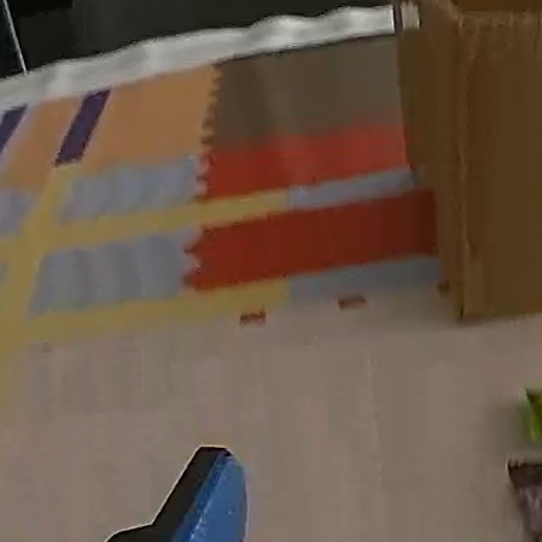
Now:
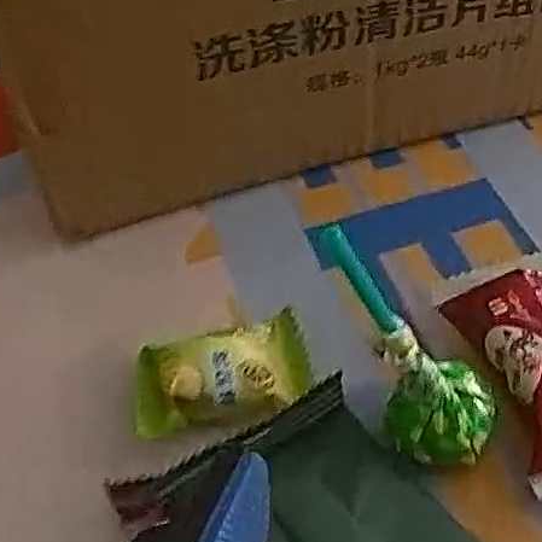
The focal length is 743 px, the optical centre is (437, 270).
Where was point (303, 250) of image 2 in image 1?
out of view
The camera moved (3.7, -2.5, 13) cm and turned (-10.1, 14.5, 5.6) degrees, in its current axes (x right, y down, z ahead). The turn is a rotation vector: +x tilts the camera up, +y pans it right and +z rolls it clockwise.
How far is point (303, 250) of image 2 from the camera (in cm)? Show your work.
Match in image 1: out of view, so can't triangulate
Estimated depth ≈ 21.5 cm
